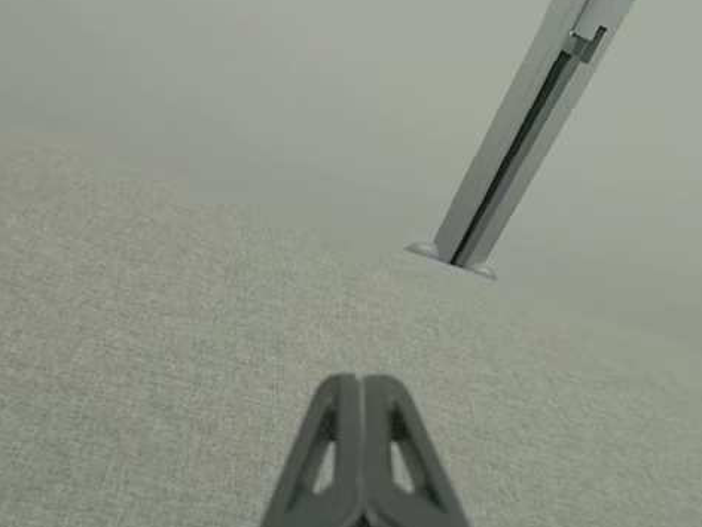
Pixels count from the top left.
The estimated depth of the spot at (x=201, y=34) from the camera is 690 mm.
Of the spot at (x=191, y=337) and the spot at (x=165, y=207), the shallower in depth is the spot at (x=191, y=337).
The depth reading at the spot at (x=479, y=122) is 734 mm.
